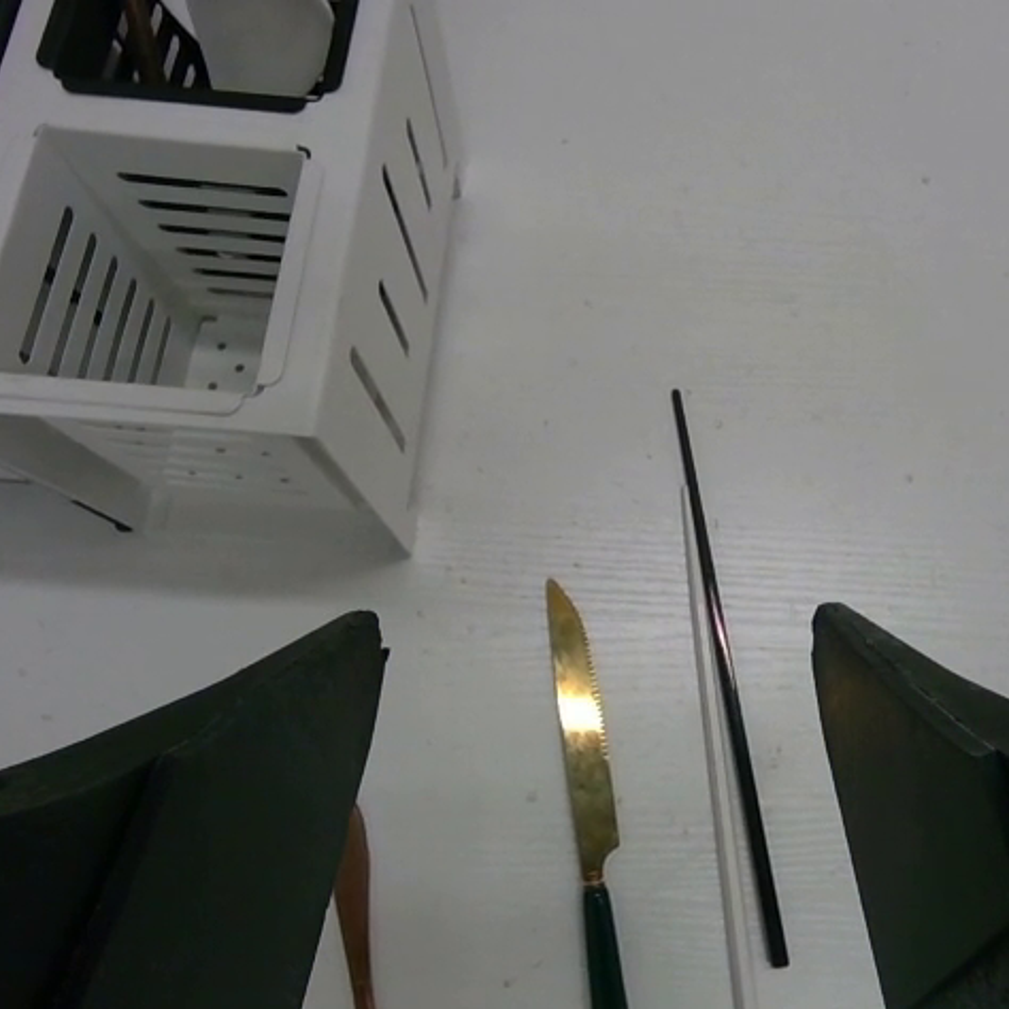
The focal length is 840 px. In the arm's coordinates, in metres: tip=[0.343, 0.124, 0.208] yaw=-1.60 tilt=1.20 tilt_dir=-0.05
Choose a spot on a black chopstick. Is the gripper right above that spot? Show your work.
Black chopstick: pixel (771, 914)
Spot straight below the gripper: (585, 722)
Gap right in the image ≈ 0.069 m
Gap up in the image ≈ -0.069 m
Image right, in the arm's axes = (cos(yaw), sin(yaw)) = (cos(-1.60), sin(-1.60)) = (-0.029, -1.000)
Image up, in the arm's axes = (-sin(yaw), cos(yaw)) = (1.000, -0.029)
Move = gap right × image right + gap up × image up = 0.069 × (-0.029, -1.000) + (-0.069) × (1.000, -0.029) = (-0.071, -0.067) m
Target = tip + move = (0.343, 0.124) + (-0.071, -0.067) = (0.272, 0.057) m
Length of the move = √((-0.071)² + (-0.067)²) = 0.098 m
Lined up (within 0.02 m)? 0.098 ≥ 0.02, so no
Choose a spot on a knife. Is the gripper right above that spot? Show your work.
Knife: pixel (575, 682)
Spot straight below the gripper: (585, 722)
Gap right in the image ≈ -0.003 m
Gap up in the image ≈ 0.015 m
Image right, in the arm's axes = (cos(yaw), sin(yaw)) = (cos(-1.60), sin(-1.60)) = (-0.029, -1.000)
Image up, in the arm's axes = (-sin(yaw), cos(yaw)) = (1.000, -0.029)
Move = gap right × image right + gap up × image up = -0.003 × (-0.029, -1.000) + 0.015 × (1.000, -0.029) = (0.015, 0.003) m
Target = tip + move = (0.343, 0.124) + (0.015, 0.003) = (0.358, 0.127) m
Length of the move = √(0.015² + 0.003²) = 0.015 m
Lined up (within 0.02 m)? 0.015 < 0.02, so yes
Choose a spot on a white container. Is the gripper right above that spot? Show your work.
White container: pixel (188, 292)
Spot straight below the gripper: (585, 722)
Gap right in the image ≈ -0.149 m
Gap up in the image ≈ 0.151 m
Image right, in the arm's axes = (cos(yaw), sin(yaw)) = (cos(-1.60), sin(-1.60)) = (-0.029, -1.000)
Image up, in the arm's axes = (-sin(yaw), cos(yaw)) = (1.000, -0.029)
Move = gap right × image right + gap up × image up = -0.149 × (-0.029, -1.000) + 0.151 × (1.000, -0.029) = (0.155, 0.145) m
Target = tip + move = (0.343, 0.124) + (0.155, 0.145) = (0.498, 0.269) m
Length of the move = √(0.155² + 0.145²) = 0.212 m
Lined up (within 0.02 m)? 0.212 ≥ 0.02, so no
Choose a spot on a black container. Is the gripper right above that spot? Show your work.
Black container: pixel (84, 47)
Spot straight below the gripper: (585, 722)
Gap right in the image ≈ -0.150 m
Gap up in the image ≈ 0.181 m
Image right, in the arm's axes = (cos(yaw), sin(yaw)) = (cos(-1.60), sin(-1.60)) = (-0.029, -1.000)
Image up, in the arm's axes = (-sin(yaw), cos(yaw)) = (1.000, -0.029)
Move = gap right × image right + gap up × image up = -0.150 × (-0.029, -1.000) + 0.181 × (1.000, -0.029) = (0.185, 0.145) m
Target = tip + move = (0.343, 0.124) + (0.185, 0.145) = (0.528, 0.269) m
Length of the move = √(0.185² + 0.145²) = 0.235 m
Lined up (within 0.02 m)? 0.235 ≥ 0.02, so no
